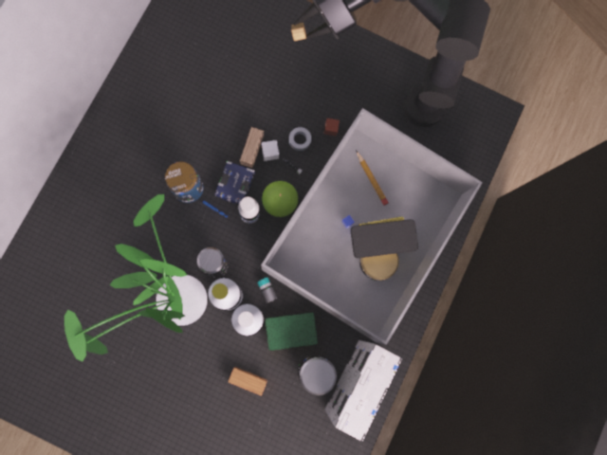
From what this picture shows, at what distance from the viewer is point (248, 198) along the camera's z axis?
1235mm

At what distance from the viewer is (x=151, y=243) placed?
1.326 metres

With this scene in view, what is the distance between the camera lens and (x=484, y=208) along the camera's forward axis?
210.2 cm

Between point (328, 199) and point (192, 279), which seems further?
point (328, 199)

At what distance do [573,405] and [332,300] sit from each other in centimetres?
52.2

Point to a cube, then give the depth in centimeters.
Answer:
[270, 150], 133.8 centimeters

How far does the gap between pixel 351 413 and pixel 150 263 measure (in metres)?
0.455

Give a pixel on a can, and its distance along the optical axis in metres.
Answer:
[317, 374], 1.194 metres

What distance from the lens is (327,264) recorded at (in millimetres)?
1337

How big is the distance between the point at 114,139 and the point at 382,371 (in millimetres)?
787

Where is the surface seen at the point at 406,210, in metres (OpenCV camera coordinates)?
(0.237, -0.038, 1.365)

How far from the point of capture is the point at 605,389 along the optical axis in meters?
0.952

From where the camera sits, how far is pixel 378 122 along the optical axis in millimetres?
1281

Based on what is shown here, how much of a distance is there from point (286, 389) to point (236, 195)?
43.9cm

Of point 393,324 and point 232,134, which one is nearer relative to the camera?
point 393,324

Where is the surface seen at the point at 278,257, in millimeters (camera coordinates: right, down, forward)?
(-56, 67, 1333)

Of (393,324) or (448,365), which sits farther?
(448,365)

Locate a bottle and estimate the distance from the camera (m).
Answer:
(247,319), 1.148 m

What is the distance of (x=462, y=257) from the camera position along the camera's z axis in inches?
81.51

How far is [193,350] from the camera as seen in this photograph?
129.6cm
